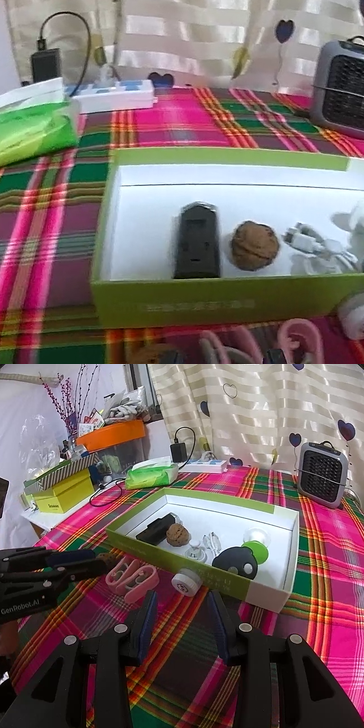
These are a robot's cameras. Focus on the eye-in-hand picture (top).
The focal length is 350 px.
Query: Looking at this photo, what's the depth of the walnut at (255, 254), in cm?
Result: 19.5 centimetres.
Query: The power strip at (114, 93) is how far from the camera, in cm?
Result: 46.9 centimetres.
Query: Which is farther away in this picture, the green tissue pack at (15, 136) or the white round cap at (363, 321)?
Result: The green tissue pack.
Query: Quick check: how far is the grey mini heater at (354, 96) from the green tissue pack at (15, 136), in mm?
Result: 413 millimetres.
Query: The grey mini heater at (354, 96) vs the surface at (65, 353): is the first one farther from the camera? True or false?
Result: True.
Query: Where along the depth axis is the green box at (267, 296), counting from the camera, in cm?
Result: 16.2 centimetres.
